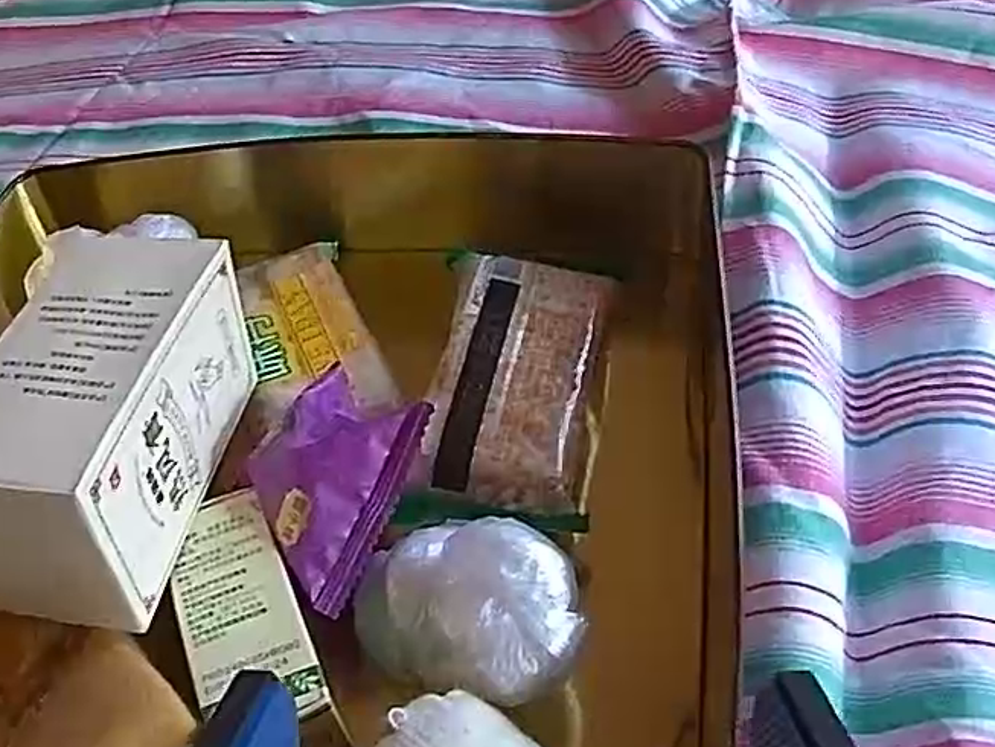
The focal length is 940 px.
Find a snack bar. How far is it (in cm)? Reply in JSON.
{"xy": [521, 375], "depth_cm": 27.2}
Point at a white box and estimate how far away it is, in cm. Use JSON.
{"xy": [84, 438], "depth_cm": 18.8}
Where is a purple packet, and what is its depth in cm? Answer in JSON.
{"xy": [335, 474], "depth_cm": 23.4}
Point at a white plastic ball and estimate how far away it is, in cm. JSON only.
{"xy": [476, 607], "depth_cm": 21.2}
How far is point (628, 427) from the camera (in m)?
0.29
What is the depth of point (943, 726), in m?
0.22
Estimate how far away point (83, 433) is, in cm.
19.0
